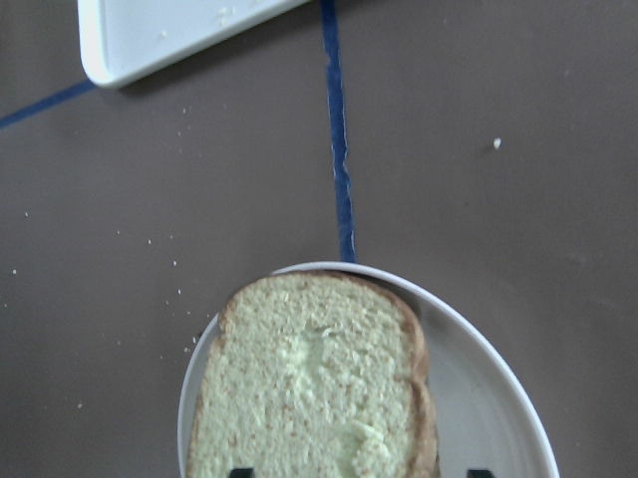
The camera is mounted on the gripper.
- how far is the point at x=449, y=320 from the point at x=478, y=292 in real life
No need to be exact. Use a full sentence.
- A straight line from the point at x=478, y=292 to the point at x=449, y=320 would be 19 mm long.
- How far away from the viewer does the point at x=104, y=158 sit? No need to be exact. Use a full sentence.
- The camera's distance to the point at x=104, y=158 comes out to 350 mm.
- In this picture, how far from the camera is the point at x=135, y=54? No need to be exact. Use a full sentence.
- From where the picture was taken, the point at x=135, y=54 is about 333 mm away.
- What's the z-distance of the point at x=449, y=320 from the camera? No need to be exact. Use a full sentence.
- From the lens, the point at x=449, y=320 is about 215 mm away.
